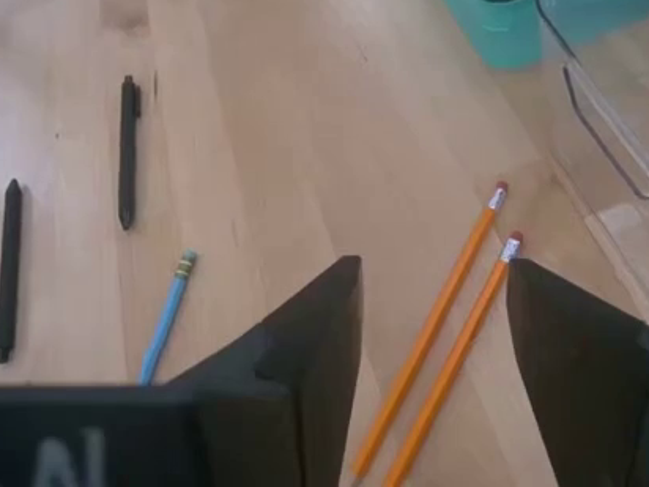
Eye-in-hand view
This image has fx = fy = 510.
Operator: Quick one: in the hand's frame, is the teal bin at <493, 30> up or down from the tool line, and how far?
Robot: Up by 4.5cm.
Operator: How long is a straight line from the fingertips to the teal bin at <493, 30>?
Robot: 24.4cm.
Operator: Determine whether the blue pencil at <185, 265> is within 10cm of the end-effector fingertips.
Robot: No.
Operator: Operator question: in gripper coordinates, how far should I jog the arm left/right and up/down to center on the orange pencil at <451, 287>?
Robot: Right by 2.2cm / down by 8.6cm.
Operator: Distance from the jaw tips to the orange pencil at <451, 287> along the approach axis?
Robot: 15.2cm.
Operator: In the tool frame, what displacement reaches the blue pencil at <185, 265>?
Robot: Left by 14.1cm / down by 9.4cm / forward by 19.1cm.
